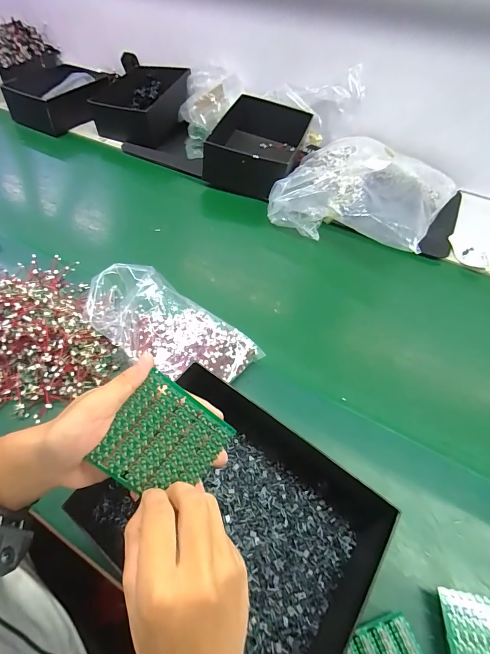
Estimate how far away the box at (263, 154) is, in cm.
77.6
